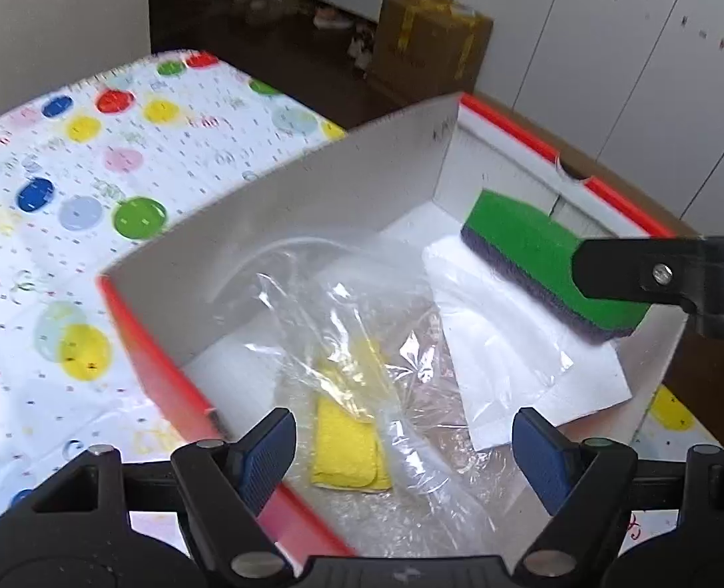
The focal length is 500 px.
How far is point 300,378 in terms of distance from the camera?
28.1 centimetres

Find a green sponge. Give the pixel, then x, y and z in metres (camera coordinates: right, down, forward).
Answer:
(537, 254), at (0.091, -0.021, 0.248)

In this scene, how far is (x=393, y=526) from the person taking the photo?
0.24 m

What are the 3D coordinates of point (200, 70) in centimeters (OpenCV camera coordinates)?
(-19.0, -25.5, 51.2)

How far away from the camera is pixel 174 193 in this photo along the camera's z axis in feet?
1.26

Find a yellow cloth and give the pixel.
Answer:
[344,448]

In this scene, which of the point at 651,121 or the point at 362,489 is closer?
the point at 362,489

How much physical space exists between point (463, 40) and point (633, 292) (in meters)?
1.78

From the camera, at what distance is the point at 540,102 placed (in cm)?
174.4

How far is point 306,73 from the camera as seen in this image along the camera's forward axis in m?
2.00

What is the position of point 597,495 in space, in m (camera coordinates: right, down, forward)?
(0.040, 0.035, 0.074)

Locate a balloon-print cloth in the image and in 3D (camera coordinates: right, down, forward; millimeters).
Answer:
[44, 227], at (-260, -54, 344)

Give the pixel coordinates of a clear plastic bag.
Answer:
[383,361]

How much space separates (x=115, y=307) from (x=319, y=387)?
0.12m

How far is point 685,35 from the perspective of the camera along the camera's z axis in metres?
1.21

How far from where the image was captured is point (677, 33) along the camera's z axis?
1.23 metres

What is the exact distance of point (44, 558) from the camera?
0.05 m

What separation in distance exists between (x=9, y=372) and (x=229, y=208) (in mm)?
193

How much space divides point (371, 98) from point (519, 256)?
1826 mm

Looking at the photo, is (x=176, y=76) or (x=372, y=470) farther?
(x=176, y=76)

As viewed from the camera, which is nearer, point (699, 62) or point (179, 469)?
point (179, 469)
